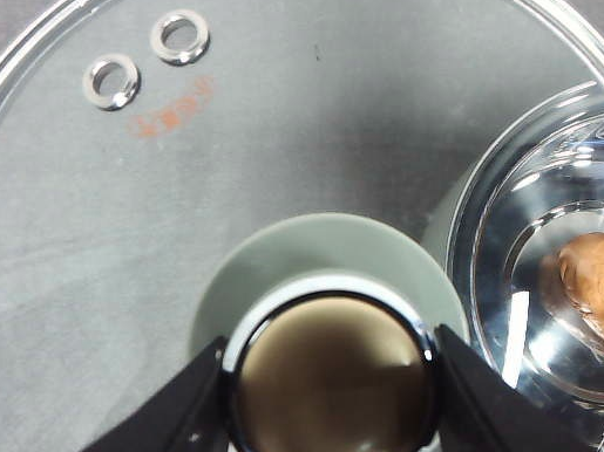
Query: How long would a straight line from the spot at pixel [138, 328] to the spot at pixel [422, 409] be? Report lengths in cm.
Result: around 38.3 centimeters
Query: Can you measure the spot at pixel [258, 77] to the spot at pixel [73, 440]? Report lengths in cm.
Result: around 32.7 centimeters
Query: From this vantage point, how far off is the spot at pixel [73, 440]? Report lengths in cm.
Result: around 42.5 centimeters
